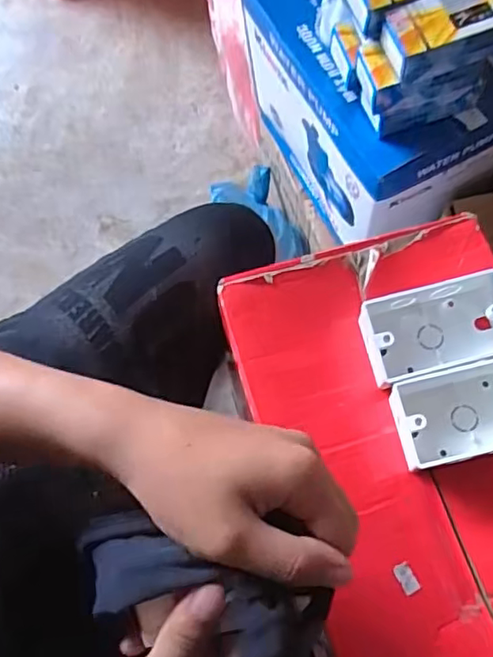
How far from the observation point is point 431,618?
1.260ft

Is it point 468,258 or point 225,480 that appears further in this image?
point 468,258

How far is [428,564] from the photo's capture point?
0.401 meters

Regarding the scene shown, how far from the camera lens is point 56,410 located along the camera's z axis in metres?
0.273

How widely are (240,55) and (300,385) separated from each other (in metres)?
0.741

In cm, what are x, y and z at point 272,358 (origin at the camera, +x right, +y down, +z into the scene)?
(2.1, 2.3, 44.4)

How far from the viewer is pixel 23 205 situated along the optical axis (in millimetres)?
1118

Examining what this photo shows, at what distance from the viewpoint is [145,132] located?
3.816ft

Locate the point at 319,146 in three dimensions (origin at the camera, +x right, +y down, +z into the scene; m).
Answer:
(0.089, -0.219, 0.709)

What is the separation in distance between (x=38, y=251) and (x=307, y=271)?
0.777 meters

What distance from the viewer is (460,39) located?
1.656 ft

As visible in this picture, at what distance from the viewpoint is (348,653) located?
371 mm

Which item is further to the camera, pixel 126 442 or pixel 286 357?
pixel 286 357

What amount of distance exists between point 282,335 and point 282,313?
0.73 inches

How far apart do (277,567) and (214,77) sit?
1106 mm

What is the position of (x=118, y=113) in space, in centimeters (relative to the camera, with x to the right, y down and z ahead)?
(-24.9, -41.9, 117.8)

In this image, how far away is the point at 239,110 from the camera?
1124 mm

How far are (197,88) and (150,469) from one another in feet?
3.522

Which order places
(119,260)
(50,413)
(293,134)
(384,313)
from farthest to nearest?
(293,134), (119,260), (384,313), (50,413)

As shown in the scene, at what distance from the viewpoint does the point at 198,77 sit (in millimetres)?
1181

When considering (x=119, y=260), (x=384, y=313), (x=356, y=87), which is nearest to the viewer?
(x=384, y=313)

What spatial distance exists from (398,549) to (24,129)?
1.071 meters

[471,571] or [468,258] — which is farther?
[468,258]
